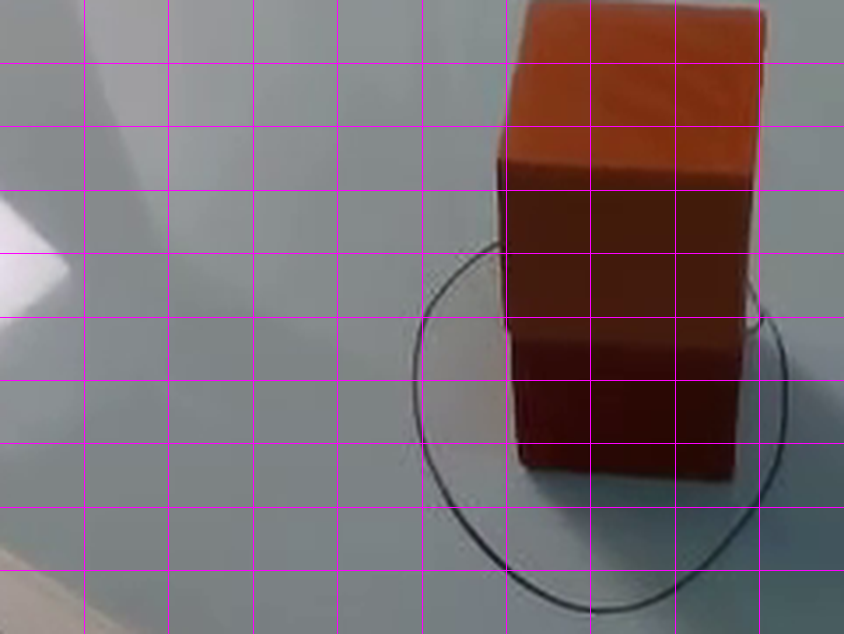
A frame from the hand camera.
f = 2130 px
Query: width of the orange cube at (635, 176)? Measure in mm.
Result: 48 millimetres.
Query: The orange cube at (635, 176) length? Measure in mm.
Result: 67 millimetres.
